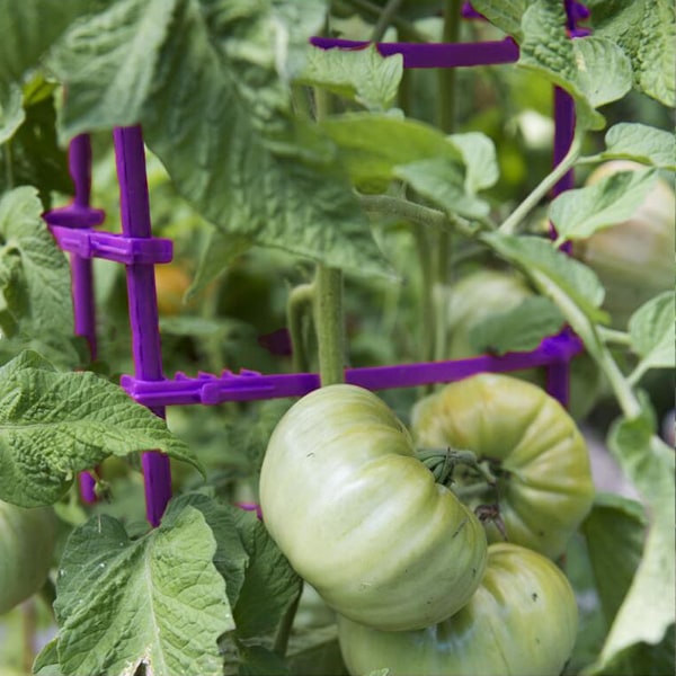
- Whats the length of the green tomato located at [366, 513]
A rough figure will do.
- 4 inches
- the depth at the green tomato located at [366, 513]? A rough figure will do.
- 23 inches
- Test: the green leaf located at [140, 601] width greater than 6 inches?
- No
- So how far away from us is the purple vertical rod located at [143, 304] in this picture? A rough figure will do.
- 25 inches
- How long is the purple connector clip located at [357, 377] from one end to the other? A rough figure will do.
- 8 inches
